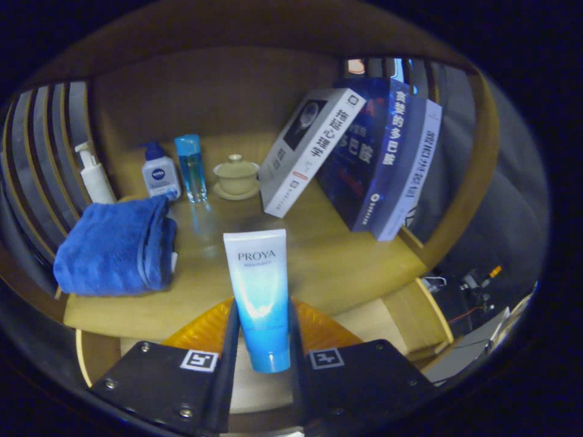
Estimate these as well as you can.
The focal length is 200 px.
**Question:** Looking at this photo, what's the depth of the tube located at 258,291?
**Answer:** 0.122 m

**Question:** In this picture, how far from the camera is the wooden counter located at 332,267?
**Answer:** 0.242 m

**Question:** Kindly provide the distance between the wooden counter located at 332,267 and the surface at 112,297.
**Answer:** 0.286 m

**Question:** Which one is deeper in the image, the surface at 170,264 or the surface at 339,142?
**Answer:** The surface at 339,142

**Question:** How far does the camera sit from the saucer located at 237,197?
**Answer:** 0.326 m

**Question:** Judging by depth only, is the surface at 112,297 nearer to the viewer than the blue cap located at 153,152? Answer yes or no.
**Answer:** Yes

**Question:** Say which is nearer to the lens: the surface at 224,134 or the surface at 166,266.
**Answer:** The surface at 166,266

